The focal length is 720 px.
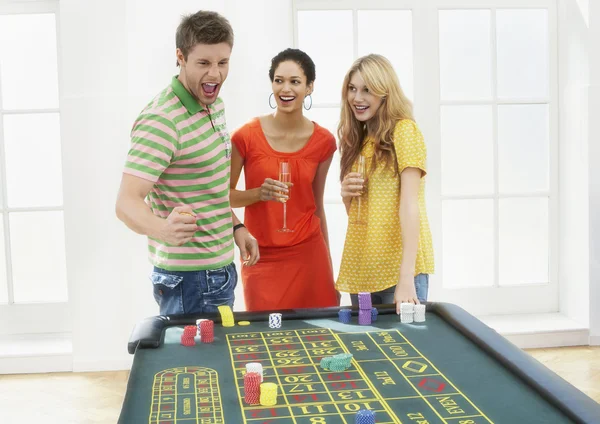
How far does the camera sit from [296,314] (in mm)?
2270

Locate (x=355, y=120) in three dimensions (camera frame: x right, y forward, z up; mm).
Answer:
(217, 2801, 358)

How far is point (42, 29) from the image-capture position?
172 inches

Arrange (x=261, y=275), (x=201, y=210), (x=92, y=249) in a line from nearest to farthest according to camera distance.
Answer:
1. (x=201, y=210)
2. (x=261, y=275)
3. (x=92, y=249)

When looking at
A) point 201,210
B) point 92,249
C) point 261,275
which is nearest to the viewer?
point 201,210

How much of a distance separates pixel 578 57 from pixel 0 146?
352 centimetres

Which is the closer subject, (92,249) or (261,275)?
(261,275)

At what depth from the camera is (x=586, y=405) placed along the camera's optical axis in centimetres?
148

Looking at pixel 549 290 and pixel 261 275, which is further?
pixel 549 290

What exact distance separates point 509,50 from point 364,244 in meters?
2.37

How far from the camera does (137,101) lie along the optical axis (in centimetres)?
408

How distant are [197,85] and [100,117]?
1933 millimetres

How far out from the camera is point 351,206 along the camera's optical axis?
276 cm

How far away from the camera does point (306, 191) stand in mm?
2920

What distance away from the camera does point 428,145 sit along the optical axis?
435cm

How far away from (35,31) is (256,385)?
139 inches

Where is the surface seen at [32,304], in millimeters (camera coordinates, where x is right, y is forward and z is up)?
(-1648, 4410, -570)

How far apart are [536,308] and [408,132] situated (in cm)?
248

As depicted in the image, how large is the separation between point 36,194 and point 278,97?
226 cm

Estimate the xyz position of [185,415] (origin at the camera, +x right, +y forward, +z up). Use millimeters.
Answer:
(-240, 1501, -427)

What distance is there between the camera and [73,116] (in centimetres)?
407

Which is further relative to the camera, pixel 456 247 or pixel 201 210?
pixel 456 247

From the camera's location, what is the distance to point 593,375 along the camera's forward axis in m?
3.84
